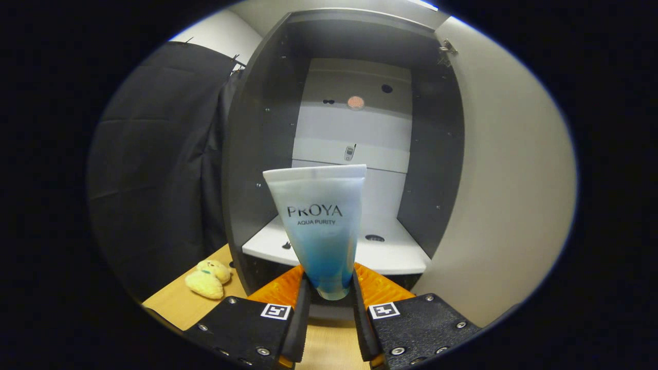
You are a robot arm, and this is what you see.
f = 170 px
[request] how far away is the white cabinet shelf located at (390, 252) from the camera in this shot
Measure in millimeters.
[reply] 286 millimeters.
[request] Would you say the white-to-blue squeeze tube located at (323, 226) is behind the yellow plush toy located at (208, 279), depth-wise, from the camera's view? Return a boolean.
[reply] False
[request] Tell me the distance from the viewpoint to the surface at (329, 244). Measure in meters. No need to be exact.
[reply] 0.08 meters.
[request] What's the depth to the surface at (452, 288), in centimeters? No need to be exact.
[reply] 15 centimeters.
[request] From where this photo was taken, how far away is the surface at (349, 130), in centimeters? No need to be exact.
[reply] 44 centimeters.
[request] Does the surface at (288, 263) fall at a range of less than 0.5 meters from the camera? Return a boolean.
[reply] True
